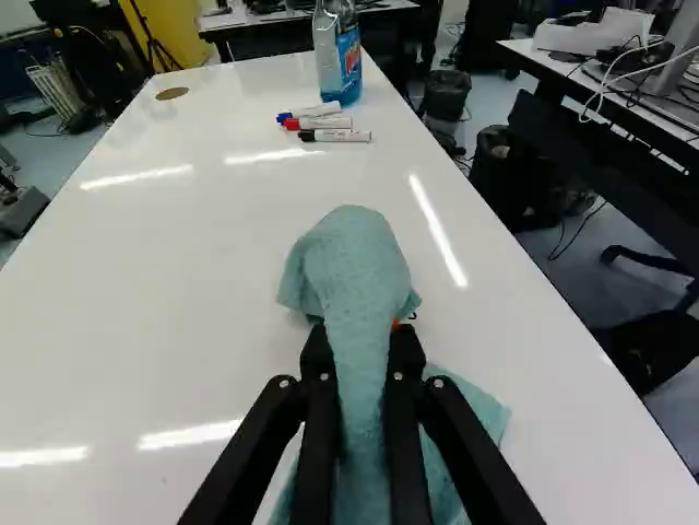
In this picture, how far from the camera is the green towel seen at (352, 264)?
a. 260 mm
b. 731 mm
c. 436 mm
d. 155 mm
d

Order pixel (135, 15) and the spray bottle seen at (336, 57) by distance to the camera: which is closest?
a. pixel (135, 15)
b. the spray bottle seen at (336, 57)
b

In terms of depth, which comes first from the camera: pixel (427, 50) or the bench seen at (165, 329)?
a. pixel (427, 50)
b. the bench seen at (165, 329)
b

